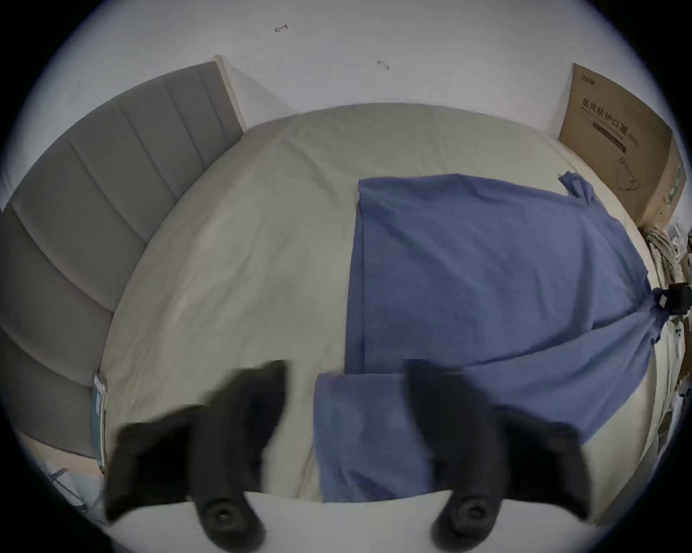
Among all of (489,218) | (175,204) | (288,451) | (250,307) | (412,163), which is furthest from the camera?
(175,204)

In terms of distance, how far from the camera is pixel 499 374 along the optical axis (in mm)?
122

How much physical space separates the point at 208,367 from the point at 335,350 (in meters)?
0.127

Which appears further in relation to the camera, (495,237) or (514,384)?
(495,237)

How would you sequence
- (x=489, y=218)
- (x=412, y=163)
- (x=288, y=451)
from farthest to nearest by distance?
(x=412, y=163) → (x=489, y=218) → (x=288, y=451)

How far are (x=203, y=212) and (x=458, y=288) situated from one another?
407 millimetres

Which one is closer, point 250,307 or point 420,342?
point 420,342

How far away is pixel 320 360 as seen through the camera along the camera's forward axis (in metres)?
0.151

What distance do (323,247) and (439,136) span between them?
391mm

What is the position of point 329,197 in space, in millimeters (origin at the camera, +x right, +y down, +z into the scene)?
(-22, -106, 257)

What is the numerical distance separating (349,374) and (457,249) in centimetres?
15.7

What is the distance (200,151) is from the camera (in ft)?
1.398

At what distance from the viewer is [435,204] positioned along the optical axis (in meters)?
0.228

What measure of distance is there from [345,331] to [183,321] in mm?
190

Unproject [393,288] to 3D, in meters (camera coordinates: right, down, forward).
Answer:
(0.041, 0.009, 0.175)

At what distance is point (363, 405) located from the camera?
4.83 inches

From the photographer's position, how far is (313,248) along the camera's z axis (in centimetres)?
21.2

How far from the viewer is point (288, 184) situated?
294 mm

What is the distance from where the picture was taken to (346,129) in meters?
0.415

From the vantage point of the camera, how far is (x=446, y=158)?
0.292m

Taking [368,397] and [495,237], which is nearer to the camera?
[368,397]

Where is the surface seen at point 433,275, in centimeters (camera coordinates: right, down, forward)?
(7.9, -0.1, 17.6)

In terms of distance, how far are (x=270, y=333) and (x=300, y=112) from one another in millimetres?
847
